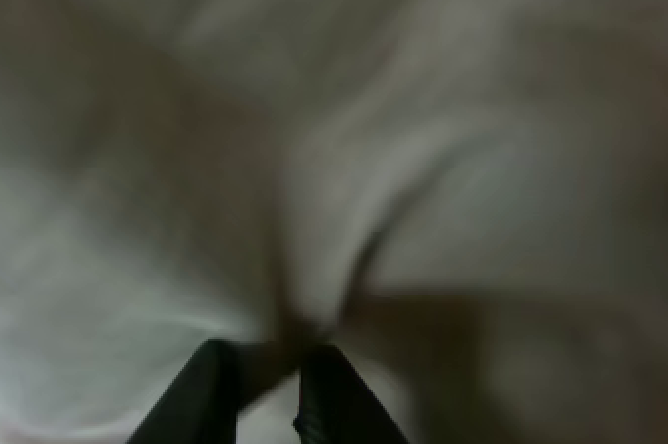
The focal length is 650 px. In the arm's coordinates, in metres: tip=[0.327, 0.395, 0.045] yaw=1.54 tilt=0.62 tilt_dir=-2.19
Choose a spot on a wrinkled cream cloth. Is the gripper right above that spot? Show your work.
Wrinkled cream cloth: pixel (141, 68)
Going straight down, the gripper lands at: (390, 282)
Error right in the image ≈ -0.081 m
Error up in the image ≈ 0.047 m
Image right, in the arm's axes = (cos(yaw), sin(yaw)) = (cos(1.54), sin(1.54)) = (0.031, 1.000)
Image up, in the arm's axes = (-sin(yaw), cos(yaw)) = (-1.000, 0.031)
Move = error right × image right + error up × image up = -0.081 × (0.031, 1.000) + 0.047 × (-1.000, 0.031) = (-0.050, -0.080) m
New position = tip + move = (0.327, 0.395) + (-0.050, -0.080) = (0.277, 0.315) m
Length of the move = √((-0.050)² + (-0.080)²) = 0.094 m
Lined up (within 0.02 m)? 0.094 ≥ 0.02, so no
